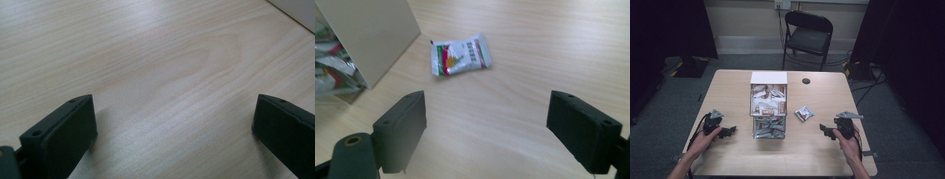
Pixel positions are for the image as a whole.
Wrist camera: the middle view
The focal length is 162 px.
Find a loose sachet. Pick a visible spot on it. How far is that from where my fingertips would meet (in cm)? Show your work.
Where the fingertips would meet: at (485, 102), depth ~ 11.2 cm
Loose sachet: at (461, 54), depth ~ 22.5 cm
Ahead = object depth - fingertip depth = 22.5 - 11.2 = 11.3 cm
Right of the fingertips ~ -2.4 cm
Down from the fingertips ~ -5.7 cm
Straight-line distance = sqrt(ahead**2 + right**2 + down**2) = sqrt(11.3**2 + (-2.4)**2 + (-5.7)**2) = 12.9 cm
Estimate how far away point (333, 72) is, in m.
0.197
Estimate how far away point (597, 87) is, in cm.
18.0
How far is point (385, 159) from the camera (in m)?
0.068
